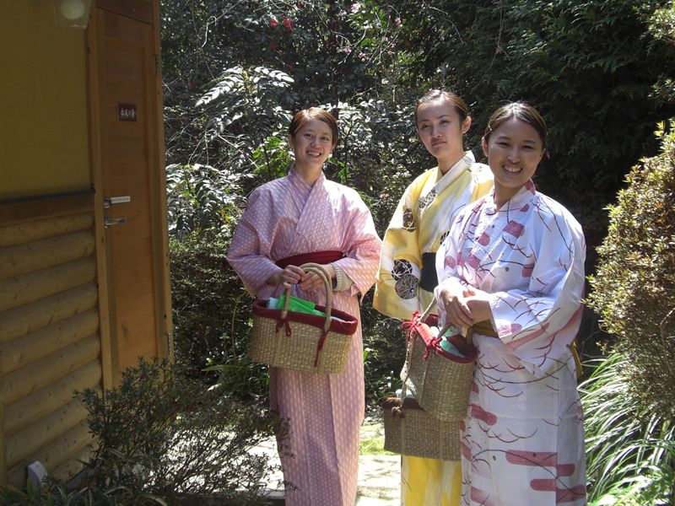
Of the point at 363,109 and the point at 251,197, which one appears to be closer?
the point at 251,197

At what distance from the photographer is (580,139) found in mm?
5789

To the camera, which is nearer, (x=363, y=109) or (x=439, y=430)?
(x=439, y=430)

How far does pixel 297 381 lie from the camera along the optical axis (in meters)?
3.87

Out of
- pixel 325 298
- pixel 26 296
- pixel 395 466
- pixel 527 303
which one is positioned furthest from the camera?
pixel 395 466

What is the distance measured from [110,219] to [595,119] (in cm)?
364

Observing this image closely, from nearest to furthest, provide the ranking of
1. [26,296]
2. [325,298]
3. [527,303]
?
1. [527,303]
2. [26,296]
3. [325,298]

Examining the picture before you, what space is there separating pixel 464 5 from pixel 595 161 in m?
1.82

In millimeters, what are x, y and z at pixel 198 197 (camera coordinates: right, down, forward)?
(-1043, -415, 6180)

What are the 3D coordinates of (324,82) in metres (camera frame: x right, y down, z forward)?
(-0.14, -1.89, 9.10)

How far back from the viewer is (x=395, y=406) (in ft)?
10.2

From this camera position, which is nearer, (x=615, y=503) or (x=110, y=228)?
(x=615, y=503)

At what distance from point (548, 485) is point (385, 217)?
4086 mm

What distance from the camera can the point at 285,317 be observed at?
136 inches

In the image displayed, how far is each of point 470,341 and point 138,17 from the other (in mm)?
2633

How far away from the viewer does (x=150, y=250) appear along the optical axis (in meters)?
4.54

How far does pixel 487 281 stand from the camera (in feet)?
9.18

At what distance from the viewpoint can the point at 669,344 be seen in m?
3.18

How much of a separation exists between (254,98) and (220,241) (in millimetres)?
1234

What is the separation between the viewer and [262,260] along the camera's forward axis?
3814mm

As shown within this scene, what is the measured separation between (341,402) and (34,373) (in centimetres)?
143

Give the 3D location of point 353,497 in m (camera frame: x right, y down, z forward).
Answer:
(0.08, 1.19, 4.00)

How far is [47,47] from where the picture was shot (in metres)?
3.28
